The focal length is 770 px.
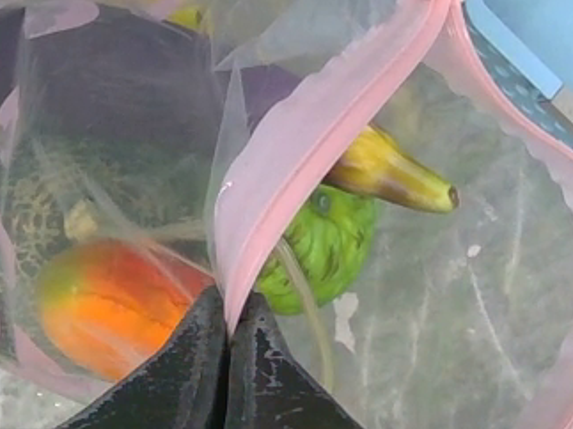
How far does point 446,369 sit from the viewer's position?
0.44 metres

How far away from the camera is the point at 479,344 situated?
442mm

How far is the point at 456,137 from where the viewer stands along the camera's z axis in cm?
43.0

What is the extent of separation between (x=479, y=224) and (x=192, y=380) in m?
0.36

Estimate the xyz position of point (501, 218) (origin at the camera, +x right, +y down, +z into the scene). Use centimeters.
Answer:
(12.2, 0.3, 43.9)

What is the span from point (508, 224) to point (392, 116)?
0.303 ft

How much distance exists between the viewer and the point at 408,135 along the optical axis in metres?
0.42

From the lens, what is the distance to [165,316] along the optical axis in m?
0.20

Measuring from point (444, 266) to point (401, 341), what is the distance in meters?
0.05

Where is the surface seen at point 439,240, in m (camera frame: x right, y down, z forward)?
(0.085, 0.014, 0.432)

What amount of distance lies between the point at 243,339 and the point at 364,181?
12.7 centimetres

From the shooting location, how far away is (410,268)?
1.411 feet

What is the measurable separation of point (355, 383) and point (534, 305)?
11.5cm

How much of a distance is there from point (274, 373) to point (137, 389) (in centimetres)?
1.8

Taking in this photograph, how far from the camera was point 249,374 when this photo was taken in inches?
3.84

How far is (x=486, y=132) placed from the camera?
43.2 cm

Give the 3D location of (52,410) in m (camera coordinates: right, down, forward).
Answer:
(-0.122, 0.102, 0.397)

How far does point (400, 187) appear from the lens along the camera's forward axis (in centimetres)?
23.1
